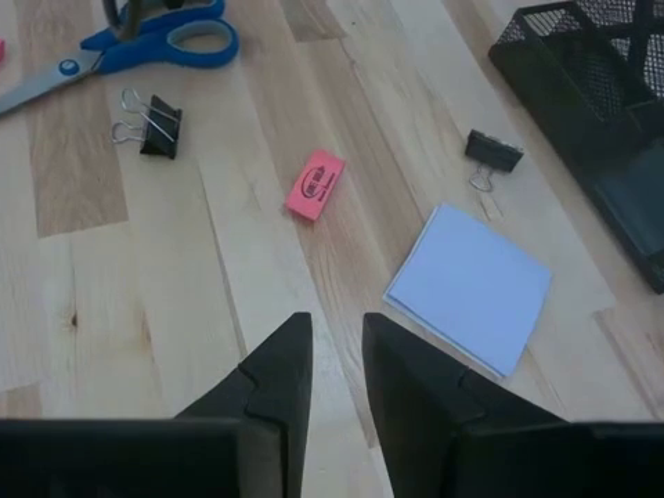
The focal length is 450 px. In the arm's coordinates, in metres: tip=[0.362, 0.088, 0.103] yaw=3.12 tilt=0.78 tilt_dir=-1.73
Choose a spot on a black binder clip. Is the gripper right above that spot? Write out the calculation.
Black binder clip: at (161, 129)
Spot straight below the gripper: (282, 387)
Offset right in the picture ~ -0.073 m
Offset up in the picture ~ 0.138 m
Picture right, in the arm's axes = (cos(yaw), sin(yaw)) = (cos(3.12), sin(3.12)) = (-1.000, 0.022)
Picture up, in the arm's axes = (-sin(yaw), cos(yaw)) = (-0.022, -1.000)
Move = offset right * picture right + offset up * picture up = -0.073 * (-1.000, 0.022) + 0.138 * (-0.022, -1.000) = (0.070, -0.140) m
Goal = tip + move = (0.362, 0.088) + (0.070, -0.140) = (0.432, -0.052) m
Length of the move = sqrt(0.070**2 + (-0.140)**2) = 0.157 m
Lined up (within 0.02 m)? 0.157 >= 0.02, so no
